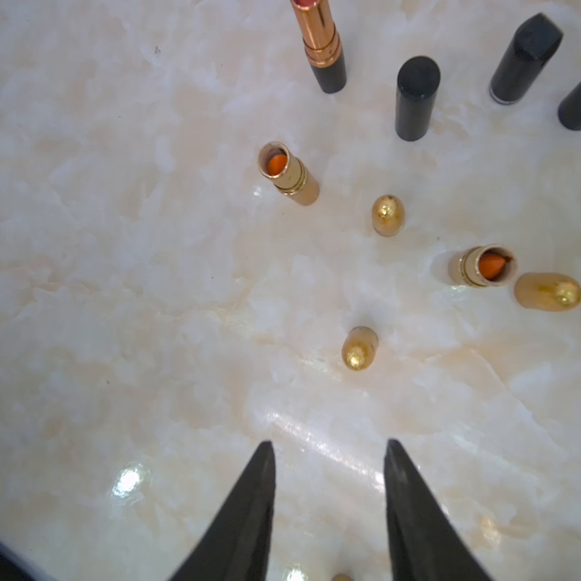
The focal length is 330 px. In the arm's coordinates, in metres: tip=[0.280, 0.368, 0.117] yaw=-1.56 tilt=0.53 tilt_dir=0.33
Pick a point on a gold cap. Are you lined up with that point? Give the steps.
Gold cap: pixel (360, 345)
Where the gripper would land: (362, 376)
Offset right in the image ≈ 0.001 m
Offset up in the image ≈ 0.021 m
Image right, in the arm's axes = (cos(yaw), sin(yaw)) = (cos(-1.56), sin(-1.56)) = (0.011, -1.000)
Image up, in the arm's axes = (-sin(yaw), cos(yaw)) = (1.000, 0.011)
Move = offset right × image right + offset up × image up = 0.001 × (0.011, -1.000) + 0.021 × (1.000, 0.011) = (0.021, -0.001) m
Goal = tip + move = (0.280, 0.368) + (0.021, -0.001) = (0.301, 0.367) m
Length of the move = √(0.021² + (-0.001)²) = 0.021 m
Lined up (within 0.02 m)? 0.021 ≥ 0.02, so no
